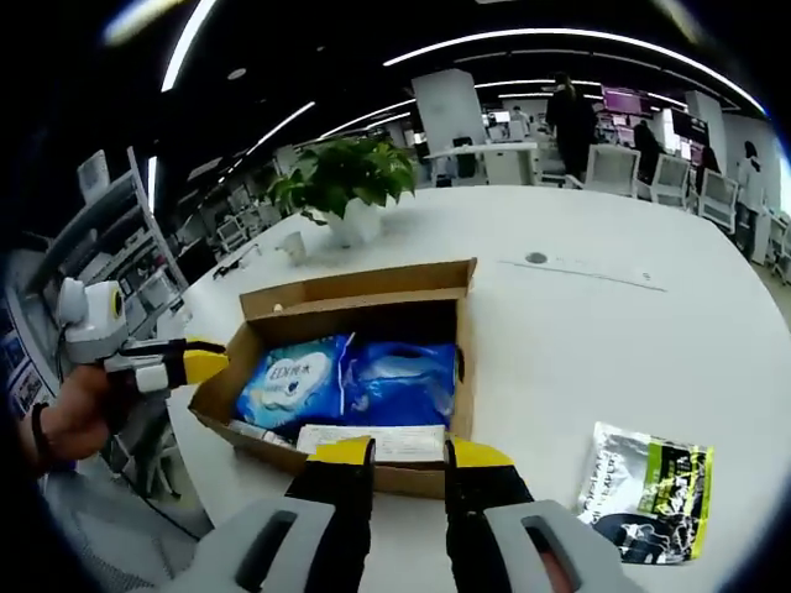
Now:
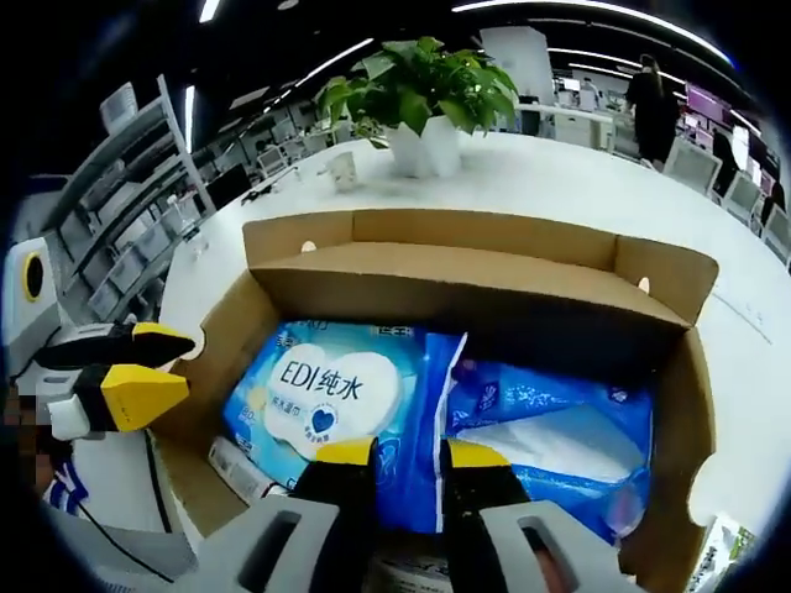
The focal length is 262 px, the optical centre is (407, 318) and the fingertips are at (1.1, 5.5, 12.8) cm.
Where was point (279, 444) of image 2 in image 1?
[270, 409]
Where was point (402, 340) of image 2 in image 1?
[328, 343]
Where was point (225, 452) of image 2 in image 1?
[238, 425]
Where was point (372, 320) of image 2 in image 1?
[315, 337]
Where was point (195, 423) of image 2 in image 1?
[220, 409]
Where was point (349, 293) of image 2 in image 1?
[301, 325]
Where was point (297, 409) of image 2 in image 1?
[280, 387]
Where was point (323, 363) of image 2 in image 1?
[292, 364]
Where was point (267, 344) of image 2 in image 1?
[260, 364]
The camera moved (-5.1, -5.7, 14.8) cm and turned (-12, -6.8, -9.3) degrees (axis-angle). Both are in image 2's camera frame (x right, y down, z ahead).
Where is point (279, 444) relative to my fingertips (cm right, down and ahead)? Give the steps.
Same point in image 1: (270, 409)
Lens distortion: large, but it has little effect on this depth
Without the rotation = (270, 409) rotated by (12, 6.8, 9.3) degrees = (305, 329)
Parallax in y = 329 - 444 = -115 px
Pixels from centre = 329 - 318 = 11 px
Depth = (focal length * move down - pixels from centre * move ahead) / parallax = (262 * (-5.7) - 11 * 14.8) / (-115) = (-1493.4 - 162.8) / (-115) = -1656.2 / (-115) = 14.4 cm
Right of the camera: about -8.5 cm
Down from the camera: about 8.4 cm
From the fingertips = (right, down, depth) - fingertips = (-8.5, 8.4, 14.4) - (1.1, 5.5, 12.8) = (-9.6, 2.9, 1.6) cm
Would closing now pinch that exact spot? no
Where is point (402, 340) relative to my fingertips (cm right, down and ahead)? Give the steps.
Same point in image 1: (328, 343)
Lens distortion: small
Without the rotation = (328, 343) rotated by (12, 6.8, 9.3) degrees = (362, 278)
Parallax in y = 278 - 340 = -62 px
Pixels from centre = 278 - 318 = -40 px
Depth = (focal length * move down - pixels from centre * move ahead) / parallax = (262 * (-5.7) - (-40) * 14.8) / (-62) = (-1493.4 - (-592)) / (-62) = -901.4 / (-62) = 14.5 cm
Right of the camera = (x - centre x) * depth / focal length = (402 - 407) * 14.5 / 262 = -0.3 cm
Down from the camera = (y - centre y) * depth / focal length = (340 - 318) * 14.5 / 262 = 1.2 cm
From the fingertips = (right, down, depth) - fingertips = (-0.3, 1.2, 14.5) - (1.1, 5.5, 12.8) = (-1.4, -4.3, 1.7) cm
Would closing now pinch that exact spot? no
